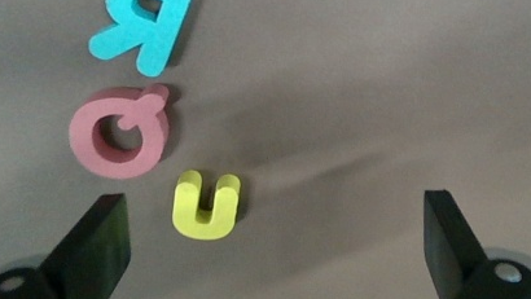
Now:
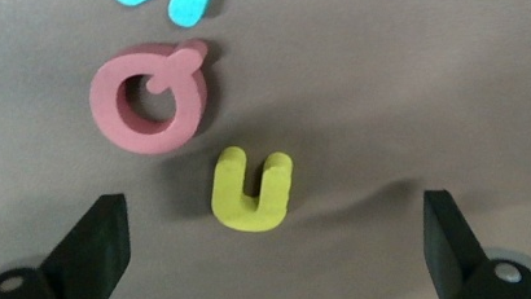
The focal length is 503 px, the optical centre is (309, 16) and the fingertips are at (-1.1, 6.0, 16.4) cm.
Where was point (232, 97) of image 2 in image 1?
[190, 129]
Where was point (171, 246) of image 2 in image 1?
[138, 251]
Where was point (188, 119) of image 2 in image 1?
[153, 150]
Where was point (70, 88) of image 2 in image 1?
[51, 124]
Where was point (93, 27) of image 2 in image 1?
[72, 75]
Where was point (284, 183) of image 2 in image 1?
[233, 200]
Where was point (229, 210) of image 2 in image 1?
[187, 222]
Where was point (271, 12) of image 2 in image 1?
[222, 62]
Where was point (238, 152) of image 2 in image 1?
[195, 175]
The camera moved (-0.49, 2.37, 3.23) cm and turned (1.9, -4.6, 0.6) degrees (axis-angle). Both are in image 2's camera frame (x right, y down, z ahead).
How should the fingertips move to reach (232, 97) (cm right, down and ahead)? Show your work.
In image 1: (190, 129)
Lens distortion: small
Corrected for the turn = (190, 129) rotated by (-1.9, 4.6, -0.6) degrees = (232, 146)
Parallax in y = 146 − 97 = 49 px
Pixels from centre = 146 − 16 = 130 px
Depth = (focal length × move down − pixels from centre × move ahead) / parallax = (503 × 2.37 − 130 × 3.23) / 49 = (1192.11 − 419.9) / 49 = 772.21 / 49 = 15.8 cm
Right of the camera = (x − centre x) × depth / focal length = (232 − 309) × 15.8 / 503 = -2.4 cm
Down from the camera = (y − centre y) × depth / focal length = (97 − 16) × 15.8 / 503 = 2.5 cm
Offset = (right, down, depth) − fingertips = (-2.4, 2.5, 15.8) − (-1.1, 6.0, 16.4) = (-1.3, -3.5, -0.6) cm
Between the fingers? no
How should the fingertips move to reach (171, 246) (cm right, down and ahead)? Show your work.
In image 1: (138, 251)
Lens distortion: small, but the point shifts too little to triangulate reliably
Depth ≈ 16.5 cm
Right of the camera = (x − centre x) × depth / focal length = (171 − 309) × 16.5 / 503 = -4.5 cm
Down from the camera = (y − centre y) × depth / focal length = (246 − 16) × 16.5 / 503 = 7.5 cm
Offset = (right, down, depth) − fingertips = (-4.5, 7.5, 16.5) − (-1.1, 6.0, 16.4) = (-3.4, 1.5, 0.1) cm
Between the fingers? maybe
